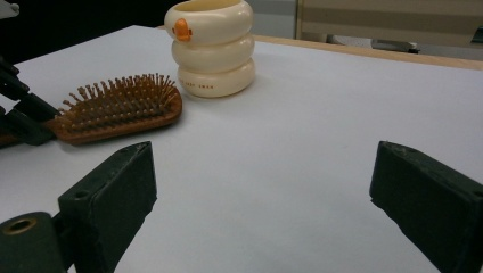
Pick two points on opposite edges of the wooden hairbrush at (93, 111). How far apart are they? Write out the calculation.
Physical size ≈ 14.5 cm
Endpoints: (44, 122), (179, 94)
Apparent size = sqrt((179 - 44)^2 + (122 - 94)^2) = 138 px
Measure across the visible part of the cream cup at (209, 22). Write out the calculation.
Physical size ≈ 9.7 cm
Endpoints: (164, 22), (252, 22)
Apparent size = 252 - 164 = 88 px
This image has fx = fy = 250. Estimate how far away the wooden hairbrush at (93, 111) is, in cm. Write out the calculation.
Distance = focal length * physical size / apparent size = 250 * 14.5 / 138 = 26.3 cm
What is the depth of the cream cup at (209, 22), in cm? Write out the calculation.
Distance = focal length * physical size / apparent size = 250 * 9.7 / 88 = 27.6 cm
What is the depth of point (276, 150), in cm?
22.6
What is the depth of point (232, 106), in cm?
29.3
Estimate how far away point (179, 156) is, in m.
0.23
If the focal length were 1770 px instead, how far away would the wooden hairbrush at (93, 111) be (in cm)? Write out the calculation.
Distance = focal length * physical size / apparent size = 1770 * 14.5 / 138 = 186.0 cm
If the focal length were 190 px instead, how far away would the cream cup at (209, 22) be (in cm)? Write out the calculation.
Distance = focal length * physical size / apparent size = 190 * 9.7 / 88 = 20.9 cm
